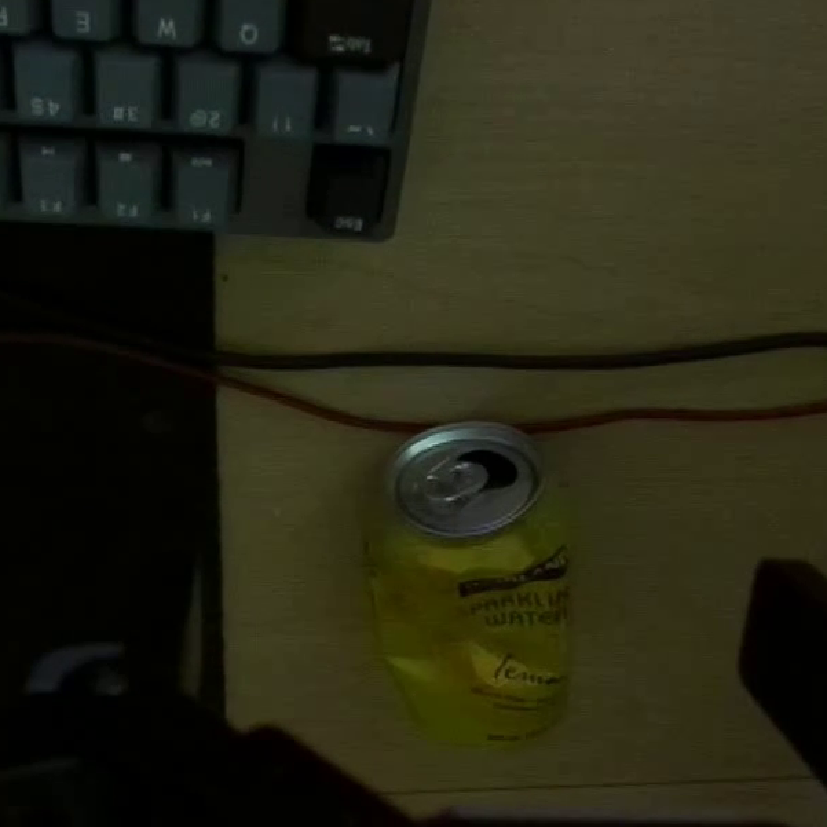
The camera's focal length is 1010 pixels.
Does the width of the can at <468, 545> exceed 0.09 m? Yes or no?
no
